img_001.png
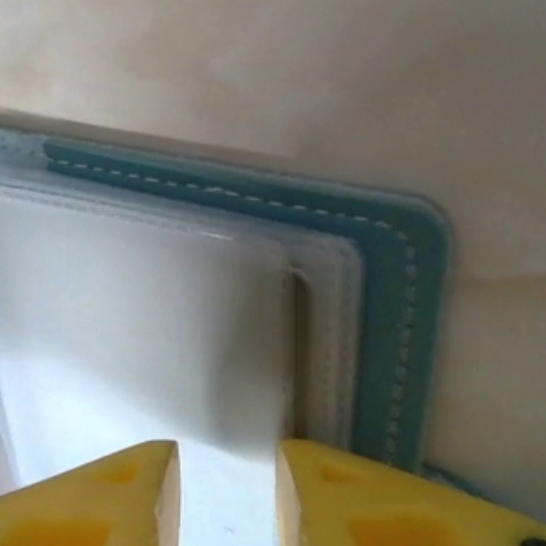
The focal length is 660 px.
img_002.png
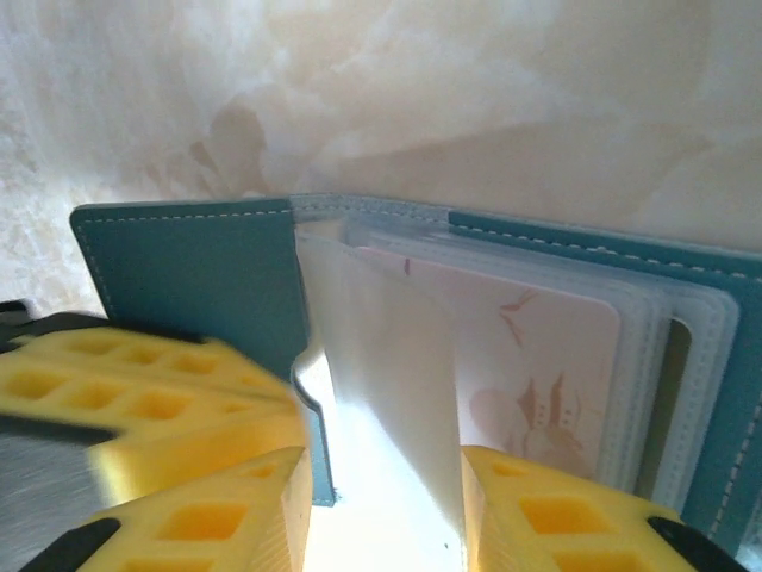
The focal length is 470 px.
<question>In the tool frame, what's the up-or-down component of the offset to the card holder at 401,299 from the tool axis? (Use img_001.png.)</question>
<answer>up by 2.9 cm</answer>
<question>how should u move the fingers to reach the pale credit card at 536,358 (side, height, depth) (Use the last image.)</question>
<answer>right by 2.6 cm, up by 2.7 cm and back by 0.1 cm</answer>
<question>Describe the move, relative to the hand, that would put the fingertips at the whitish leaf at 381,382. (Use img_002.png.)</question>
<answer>left by 0.0 cm, up by 0.5 cm and forward by 2.1 cm</answer>
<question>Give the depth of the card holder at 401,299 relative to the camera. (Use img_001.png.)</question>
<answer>~7.9 cm</answer>
